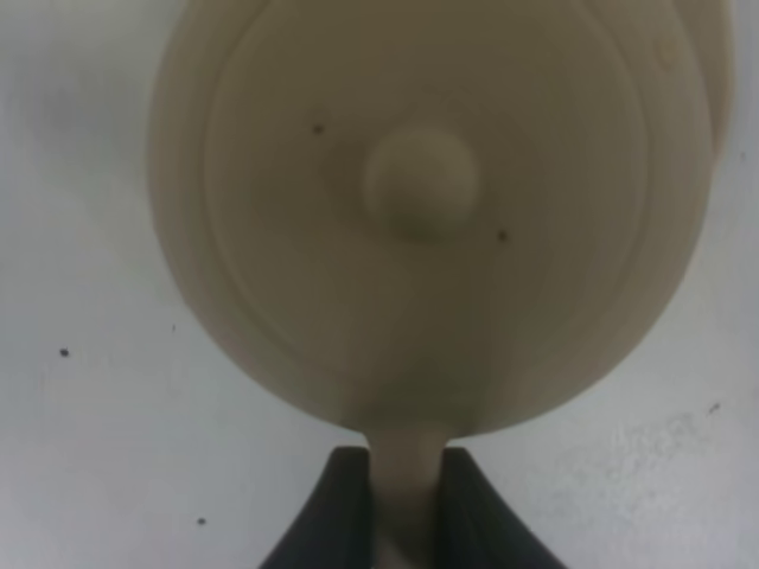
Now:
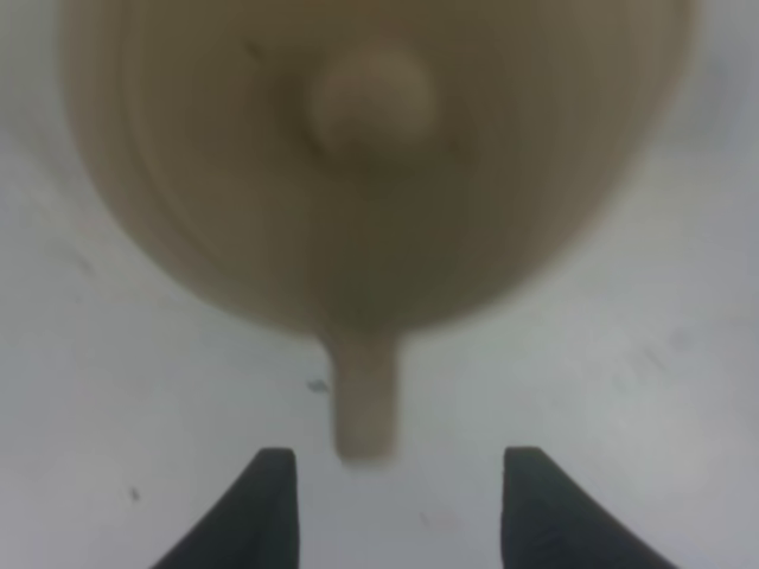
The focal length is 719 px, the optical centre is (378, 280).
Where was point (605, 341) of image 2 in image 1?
[635, 391]
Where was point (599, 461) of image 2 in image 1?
[626, 505]
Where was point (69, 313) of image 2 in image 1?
[157, 336]
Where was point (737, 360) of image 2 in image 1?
[756, 416]
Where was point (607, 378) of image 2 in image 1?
[636, 426]
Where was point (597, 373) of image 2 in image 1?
[626, 420]
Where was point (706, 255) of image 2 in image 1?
[728, 317]
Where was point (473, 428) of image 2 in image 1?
[510, 465]
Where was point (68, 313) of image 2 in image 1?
[156, 336]
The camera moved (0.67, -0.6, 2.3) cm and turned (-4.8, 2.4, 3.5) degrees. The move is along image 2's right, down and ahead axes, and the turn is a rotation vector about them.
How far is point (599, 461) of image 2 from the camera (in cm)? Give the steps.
In image 1: (626, 505)
Lens distortion: small
Corrected for the turn = (626, 505) rotated by (4.8, -2.4, -3.5) degrees = (599, 424)
Disparity in y = 424 − 461 = -37 px
Pixels from centre = 424 − 280 = 144 px
Depth = (focal length × move down − pixels from centre × move ahead) / disparity = (719 × (-0.6) − 144 × 2.3) / (-37) = (-431.4 − 331.2) / (-37) = -762.6 / (-37) = 20.6 cm
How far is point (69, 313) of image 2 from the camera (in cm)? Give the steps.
In image 1: (157, 336)
Lens distortion: small
Corrected for the turn = (157, 336) rotated by (4.8, -2.4, -3.5) degrees = (127, 290)
Disparity in x = 127 − 69 = 58 px
Pixels from centre = 127 − 378 = -251 px
Depth = (focal length × move right − pixels from centre × move ahead) / disparity = (719 × 0.67 − (-251) × 2.3) / 58 = (481.73 − (-577.3)) / 58 = 1059.03 / 58 = 18.3 cm
